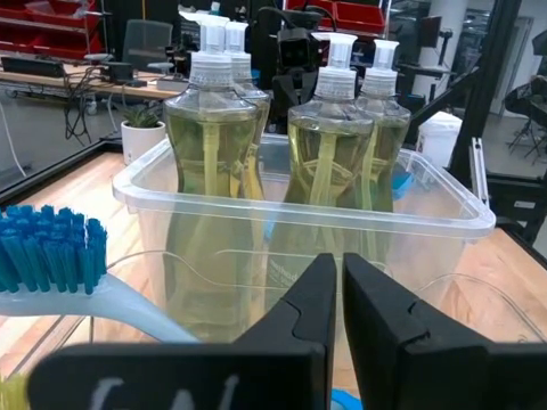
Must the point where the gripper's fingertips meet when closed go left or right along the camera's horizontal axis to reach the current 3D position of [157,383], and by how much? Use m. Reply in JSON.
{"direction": "left", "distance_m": 0.031}

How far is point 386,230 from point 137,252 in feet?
1.053

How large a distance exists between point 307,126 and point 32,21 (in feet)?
17.993

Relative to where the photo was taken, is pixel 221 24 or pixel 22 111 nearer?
pixel 221 24

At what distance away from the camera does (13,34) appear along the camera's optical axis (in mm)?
4591

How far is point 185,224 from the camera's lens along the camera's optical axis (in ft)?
0.749

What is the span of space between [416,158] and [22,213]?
1.075 ft

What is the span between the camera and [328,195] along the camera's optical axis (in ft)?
0.860

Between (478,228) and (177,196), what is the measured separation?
18.4cm

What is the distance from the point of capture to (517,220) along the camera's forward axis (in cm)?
77.0

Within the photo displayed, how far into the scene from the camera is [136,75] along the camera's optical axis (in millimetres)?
2273

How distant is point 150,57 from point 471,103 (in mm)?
3654

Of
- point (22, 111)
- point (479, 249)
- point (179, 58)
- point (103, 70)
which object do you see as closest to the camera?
point (479, 249)

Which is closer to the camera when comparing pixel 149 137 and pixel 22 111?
pixel 149 137

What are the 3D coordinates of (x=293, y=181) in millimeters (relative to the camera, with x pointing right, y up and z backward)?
(15, 17, -272)

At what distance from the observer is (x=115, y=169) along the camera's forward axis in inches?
26.89

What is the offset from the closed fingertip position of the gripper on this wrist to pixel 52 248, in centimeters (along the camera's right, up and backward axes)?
(-11.3, 0.1, -5.7)

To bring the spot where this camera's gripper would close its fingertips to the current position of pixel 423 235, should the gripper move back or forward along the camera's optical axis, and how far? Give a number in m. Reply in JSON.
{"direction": "forward", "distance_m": 0.111}

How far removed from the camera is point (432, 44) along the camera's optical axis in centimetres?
403.0

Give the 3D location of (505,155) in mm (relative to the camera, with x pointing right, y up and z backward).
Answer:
(2696, 578, -4049)

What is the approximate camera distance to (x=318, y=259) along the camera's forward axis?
0.100 meters

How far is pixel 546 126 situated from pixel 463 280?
0.603 m

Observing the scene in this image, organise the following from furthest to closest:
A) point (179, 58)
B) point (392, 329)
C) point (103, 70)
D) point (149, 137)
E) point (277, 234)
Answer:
point (179, 58), point (103, 70), point (149, 137), point (277, 234), point (392, 329)

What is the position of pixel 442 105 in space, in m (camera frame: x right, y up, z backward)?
(0.334, 0.197, -0.700)

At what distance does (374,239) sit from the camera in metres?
0.225

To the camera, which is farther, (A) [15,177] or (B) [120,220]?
(A) [15,177]

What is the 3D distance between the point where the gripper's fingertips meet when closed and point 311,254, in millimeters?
126
